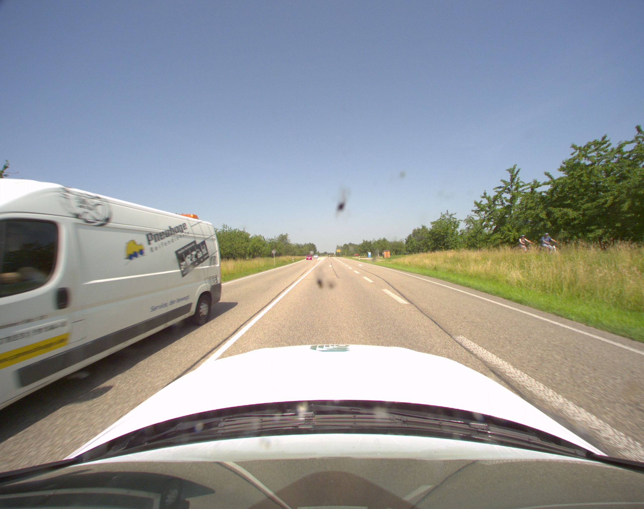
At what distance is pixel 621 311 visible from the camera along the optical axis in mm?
5740

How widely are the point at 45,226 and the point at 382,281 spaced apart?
12657 millimetres

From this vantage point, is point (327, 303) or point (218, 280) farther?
point (327, 303)

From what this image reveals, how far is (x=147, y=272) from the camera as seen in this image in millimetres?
3792

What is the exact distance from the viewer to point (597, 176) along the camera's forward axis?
1586 cm

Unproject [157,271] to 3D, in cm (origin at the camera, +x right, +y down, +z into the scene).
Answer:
(-282, 31, 403)

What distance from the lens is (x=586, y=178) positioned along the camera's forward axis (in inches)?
630

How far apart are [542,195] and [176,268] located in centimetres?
2868

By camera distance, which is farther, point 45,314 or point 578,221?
point 578,221

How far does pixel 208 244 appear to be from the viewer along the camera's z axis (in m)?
5.89

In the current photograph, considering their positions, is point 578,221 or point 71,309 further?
point 578,221

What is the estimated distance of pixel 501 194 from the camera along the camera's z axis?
2392cm

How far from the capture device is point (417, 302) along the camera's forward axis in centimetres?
749

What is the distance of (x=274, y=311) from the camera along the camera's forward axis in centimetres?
672

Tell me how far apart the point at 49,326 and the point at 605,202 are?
24390 millimetres

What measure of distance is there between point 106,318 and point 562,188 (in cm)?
2422

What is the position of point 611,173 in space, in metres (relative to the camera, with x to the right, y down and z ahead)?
(20.32, -5.61, 17.20)

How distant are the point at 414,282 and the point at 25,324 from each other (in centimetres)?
1278

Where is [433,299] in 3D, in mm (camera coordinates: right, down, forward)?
(3507, 1500, 7899)

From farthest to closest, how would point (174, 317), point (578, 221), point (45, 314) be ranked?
point (578, 221) → point (174, 317) → point (45, 314)

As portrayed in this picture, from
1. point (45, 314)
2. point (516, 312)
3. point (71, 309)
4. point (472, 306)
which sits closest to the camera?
point (45, 314)

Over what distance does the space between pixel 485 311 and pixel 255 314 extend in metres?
6.00

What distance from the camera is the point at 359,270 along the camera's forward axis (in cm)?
2305
